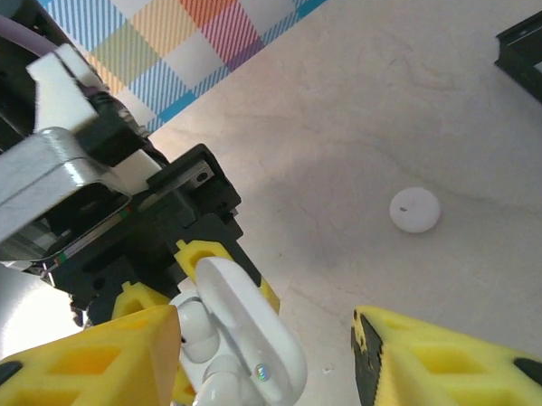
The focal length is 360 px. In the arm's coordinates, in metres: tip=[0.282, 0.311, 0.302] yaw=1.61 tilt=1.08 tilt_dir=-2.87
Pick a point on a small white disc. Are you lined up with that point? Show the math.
Small white disc: pixel (413, 209)
Spot straight below the gripper: (298, 340)
Offset right in the picture ≈ 0.050 m
Offset up in the picture ≈ 0.160 m
Picture right, in the arm's axes = (cos(yaw), sin(yaw)) = (cos(1.61), sin(1.61)) = (-0.039, 0.999)
Picture up, in the arm's axes = (-sin(yaw), cos(yaw)) = (-0.999, -0.039)
Move = offset right × picture right + offset up × picture up = 0.050 × (-0.039, 0.999) + 0.160 × (-0.999, -0.039) = (-0.162, 0.044) m
Goal = tip + move = (0.282, 0.311) + (-0.162, 0.044) = (0.120, 0.355) m
Length of the move = √((-0.162)² + 0.044²) = 0.168 m
Lined up (within 0.02 m)? 0.168 ≥ 0.02, so no
